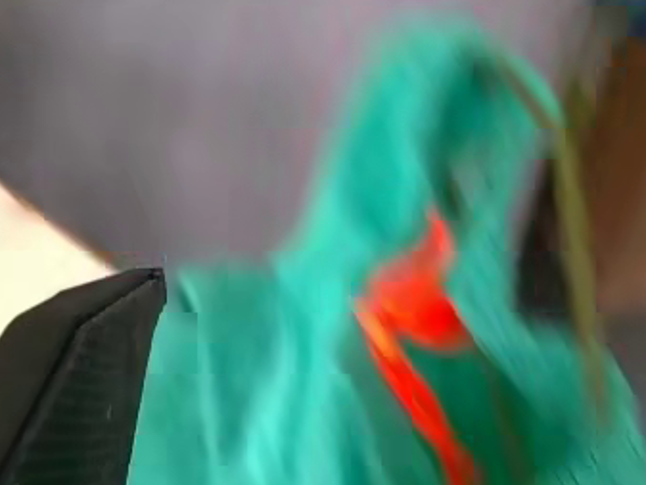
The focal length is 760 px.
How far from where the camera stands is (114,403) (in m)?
0.088

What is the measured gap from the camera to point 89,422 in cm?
7.9

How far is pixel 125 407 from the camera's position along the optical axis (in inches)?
3.63

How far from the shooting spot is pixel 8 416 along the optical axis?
0.221 feet

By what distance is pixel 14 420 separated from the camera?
0.219 ft

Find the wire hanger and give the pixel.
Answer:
[566, 211]
